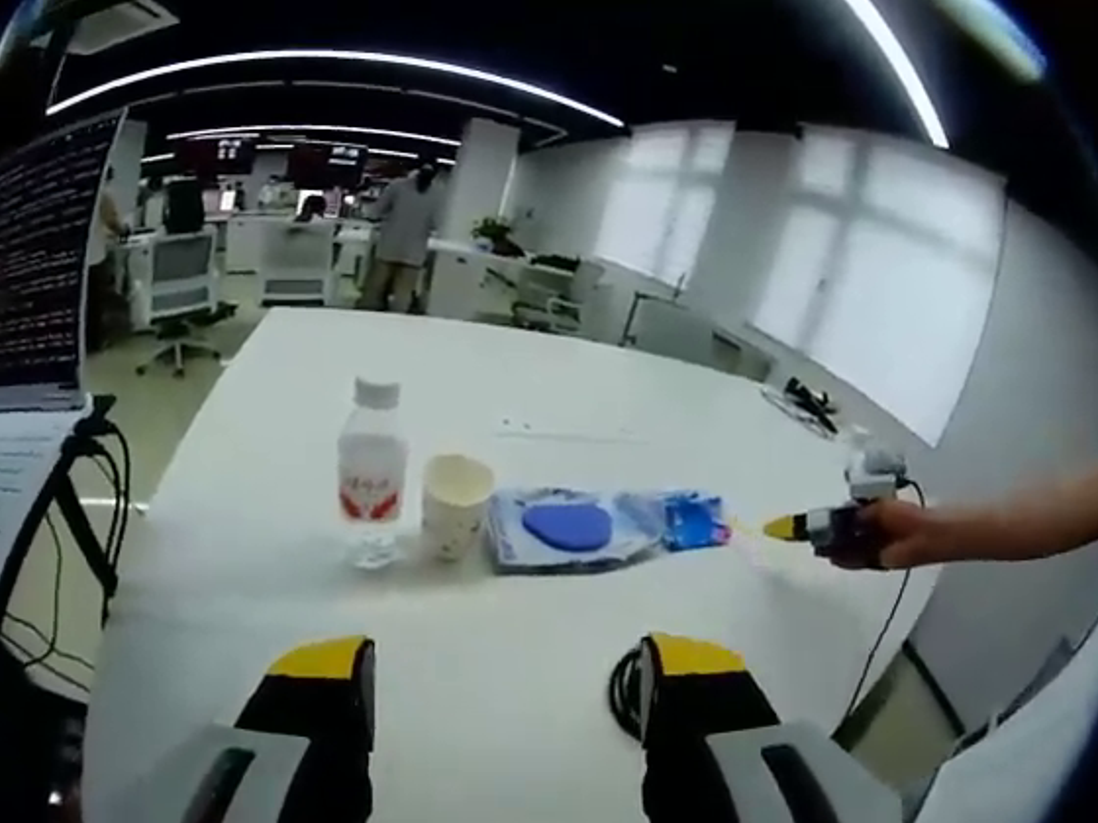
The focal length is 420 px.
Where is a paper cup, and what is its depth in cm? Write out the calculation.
Position in the image: (457, 481)
Edges: (455, 559), (459, 456)
Size in the image = √((459 - 455)² + (559 - 456)²) = 103 px
Real size ≈ 9.9 cm
Distance = focal length · real size / size in the image = 420 · 9.9 / 103 = 40.4 cm
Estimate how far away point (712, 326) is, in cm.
183.8
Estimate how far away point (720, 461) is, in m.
0.752
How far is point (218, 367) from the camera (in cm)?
219.6
